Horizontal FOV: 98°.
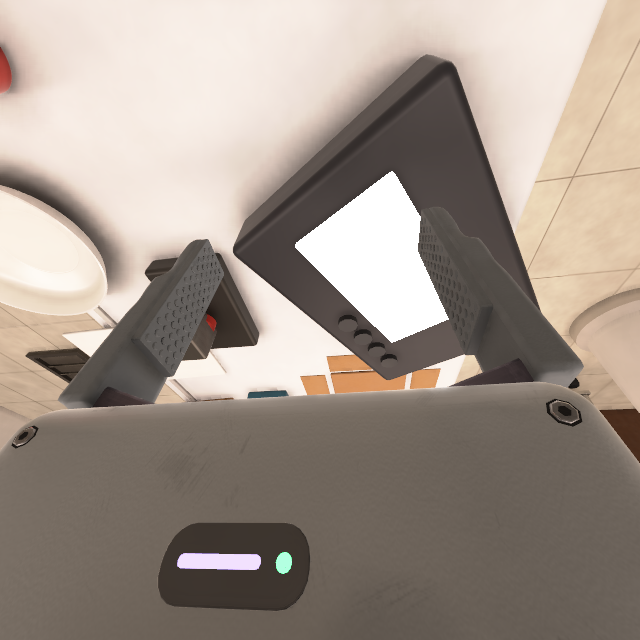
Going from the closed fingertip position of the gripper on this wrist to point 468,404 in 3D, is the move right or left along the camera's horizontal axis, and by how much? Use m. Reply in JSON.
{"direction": "right", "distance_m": 0.027}

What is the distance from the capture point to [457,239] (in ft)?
0.333

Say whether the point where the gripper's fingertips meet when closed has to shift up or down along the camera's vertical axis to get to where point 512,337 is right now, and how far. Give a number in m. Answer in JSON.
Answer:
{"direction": "down", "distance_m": 0.043}

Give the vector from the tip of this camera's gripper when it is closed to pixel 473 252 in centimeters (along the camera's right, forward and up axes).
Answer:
(5.6, -4.7, -1.5)

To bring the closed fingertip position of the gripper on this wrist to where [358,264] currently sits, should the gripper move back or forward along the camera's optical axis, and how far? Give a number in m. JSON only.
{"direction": "forward", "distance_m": 0.221}

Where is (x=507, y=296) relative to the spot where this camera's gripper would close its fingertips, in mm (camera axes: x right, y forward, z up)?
(56, -64, -32)

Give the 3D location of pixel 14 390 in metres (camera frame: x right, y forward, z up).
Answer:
(-3.059, 2.748, -0.706)

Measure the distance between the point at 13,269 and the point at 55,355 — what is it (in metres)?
2.340

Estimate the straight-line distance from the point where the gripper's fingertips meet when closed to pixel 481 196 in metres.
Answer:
0.257

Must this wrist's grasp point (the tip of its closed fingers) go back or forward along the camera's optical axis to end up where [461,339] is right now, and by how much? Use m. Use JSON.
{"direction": "back", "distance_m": 0.048}

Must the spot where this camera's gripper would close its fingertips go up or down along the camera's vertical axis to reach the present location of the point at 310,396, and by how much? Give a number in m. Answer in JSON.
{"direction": "down", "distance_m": 0.053}

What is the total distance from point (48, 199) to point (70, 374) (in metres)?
2.815

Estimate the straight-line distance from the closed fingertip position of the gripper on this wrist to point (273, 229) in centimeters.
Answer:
21.4

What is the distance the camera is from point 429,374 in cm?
72.4

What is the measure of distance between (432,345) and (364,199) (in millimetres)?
304

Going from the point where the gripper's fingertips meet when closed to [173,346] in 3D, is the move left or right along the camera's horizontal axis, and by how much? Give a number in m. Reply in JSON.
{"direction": "left", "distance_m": 0.053}

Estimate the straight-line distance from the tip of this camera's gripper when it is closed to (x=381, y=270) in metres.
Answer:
0.244

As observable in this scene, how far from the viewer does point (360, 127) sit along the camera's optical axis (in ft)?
0.912

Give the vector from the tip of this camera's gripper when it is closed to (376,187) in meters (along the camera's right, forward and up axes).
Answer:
(0.063, 0.148, 0.101)

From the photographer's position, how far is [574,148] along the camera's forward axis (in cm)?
106.9
